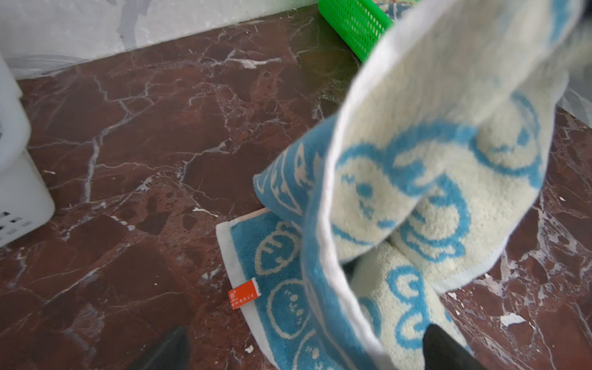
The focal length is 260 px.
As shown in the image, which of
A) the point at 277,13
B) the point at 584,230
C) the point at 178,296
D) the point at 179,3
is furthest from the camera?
the point at 277,13

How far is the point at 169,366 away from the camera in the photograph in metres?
0.08

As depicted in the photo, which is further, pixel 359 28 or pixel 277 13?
pixel 277 13

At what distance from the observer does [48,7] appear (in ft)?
1.14

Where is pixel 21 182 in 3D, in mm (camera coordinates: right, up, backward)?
(-210, 1, -206)

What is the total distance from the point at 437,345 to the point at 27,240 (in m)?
0.34

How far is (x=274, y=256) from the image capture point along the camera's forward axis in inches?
10.10

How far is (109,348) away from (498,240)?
0.28 meters

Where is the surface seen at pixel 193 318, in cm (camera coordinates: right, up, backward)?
(-9.0, -11.0, -22.6)

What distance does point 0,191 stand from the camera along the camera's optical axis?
0.630ft

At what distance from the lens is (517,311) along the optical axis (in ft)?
0.83

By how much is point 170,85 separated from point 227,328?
30.7cm

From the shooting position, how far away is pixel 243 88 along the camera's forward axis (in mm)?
382

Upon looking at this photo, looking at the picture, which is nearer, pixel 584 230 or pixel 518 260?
pixel 518 260

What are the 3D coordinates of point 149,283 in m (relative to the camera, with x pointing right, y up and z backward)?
(-0.133, -0.084, -0.237)

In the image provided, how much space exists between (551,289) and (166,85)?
0.53 m

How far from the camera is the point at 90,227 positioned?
258 mm

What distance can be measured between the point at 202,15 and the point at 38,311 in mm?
447

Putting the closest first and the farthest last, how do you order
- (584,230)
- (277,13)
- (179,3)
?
1. (584,230)
2. (179,3)
3. (277,13)

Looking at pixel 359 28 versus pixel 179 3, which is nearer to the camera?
pixel 359 28

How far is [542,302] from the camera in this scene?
0.859 feet

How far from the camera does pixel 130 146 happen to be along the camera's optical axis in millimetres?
310

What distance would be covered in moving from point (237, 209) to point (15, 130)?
0.17m
